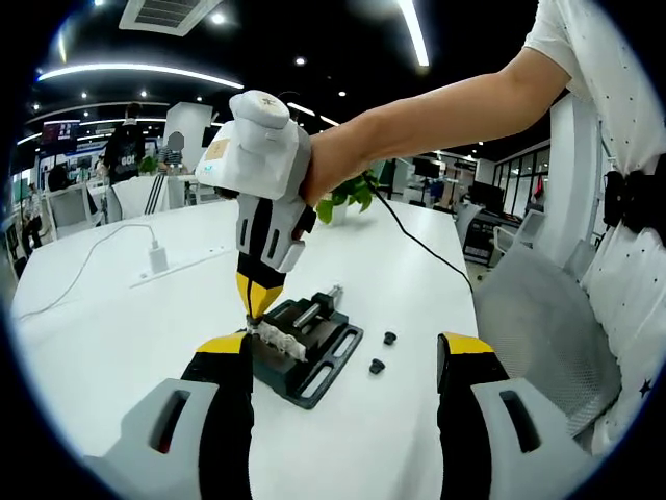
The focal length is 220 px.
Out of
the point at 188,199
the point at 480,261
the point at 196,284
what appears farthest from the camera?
the point at 188,199

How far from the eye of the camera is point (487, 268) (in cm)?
247.4

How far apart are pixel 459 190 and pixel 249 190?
571.8cm

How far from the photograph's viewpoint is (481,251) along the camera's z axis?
2.542m

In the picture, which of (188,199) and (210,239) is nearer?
(210,239)

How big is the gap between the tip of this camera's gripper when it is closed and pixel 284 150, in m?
0.131

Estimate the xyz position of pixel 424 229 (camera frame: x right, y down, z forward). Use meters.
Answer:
(0.397, -0.067, 1.003)

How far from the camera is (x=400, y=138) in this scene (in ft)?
0.540

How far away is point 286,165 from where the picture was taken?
0.142m

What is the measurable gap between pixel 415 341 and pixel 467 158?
6964 mm

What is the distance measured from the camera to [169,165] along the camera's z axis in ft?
9.290

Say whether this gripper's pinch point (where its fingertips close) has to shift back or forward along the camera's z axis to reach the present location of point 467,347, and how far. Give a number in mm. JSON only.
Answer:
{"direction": "back", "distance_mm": 33}

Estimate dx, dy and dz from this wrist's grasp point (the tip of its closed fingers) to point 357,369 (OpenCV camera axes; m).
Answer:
(0.017, 0.096, 0.123)

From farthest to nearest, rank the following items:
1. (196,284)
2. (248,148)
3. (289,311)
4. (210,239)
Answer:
(210,239) > (196,284) > (289,311) > (248,148)

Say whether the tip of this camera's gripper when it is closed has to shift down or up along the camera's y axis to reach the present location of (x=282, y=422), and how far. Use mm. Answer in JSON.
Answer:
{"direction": "down", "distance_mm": 113}

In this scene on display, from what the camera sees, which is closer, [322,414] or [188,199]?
[322,414]

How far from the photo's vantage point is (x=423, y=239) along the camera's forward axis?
2.773 ft

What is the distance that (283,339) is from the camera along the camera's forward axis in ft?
0.691

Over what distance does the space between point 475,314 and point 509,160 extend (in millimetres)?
6619

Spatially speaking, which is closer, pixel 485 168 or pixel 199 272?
pixel 199 272

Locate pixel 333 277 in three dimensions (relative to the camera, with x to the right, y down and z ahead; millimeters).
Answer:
(-16, 72, 466)

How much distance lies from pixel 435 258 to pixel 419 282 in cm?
21.2

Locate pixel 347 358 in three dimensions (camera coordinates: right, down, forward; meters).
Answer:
(0.007, 0.144, 0.250)

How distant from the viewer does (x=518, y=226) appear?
6.939ft

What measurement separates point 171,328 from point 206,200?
2.989m

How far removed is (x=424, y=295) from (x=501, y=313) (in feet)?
0.568

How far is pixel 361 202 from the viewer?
86.1 centimetres
